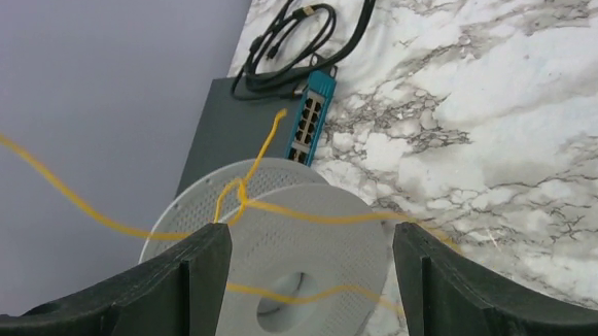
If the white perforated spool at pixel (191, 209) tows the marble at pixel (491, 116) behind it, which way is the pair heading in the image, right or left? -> left
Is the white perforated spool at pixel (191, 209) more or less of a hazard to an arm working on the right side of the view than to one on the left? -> less
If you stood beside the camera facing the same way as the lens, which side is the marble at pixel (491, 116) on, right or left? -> right
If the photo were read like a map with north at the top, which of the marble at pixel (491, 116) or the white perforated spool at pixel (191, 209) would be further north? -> the marble
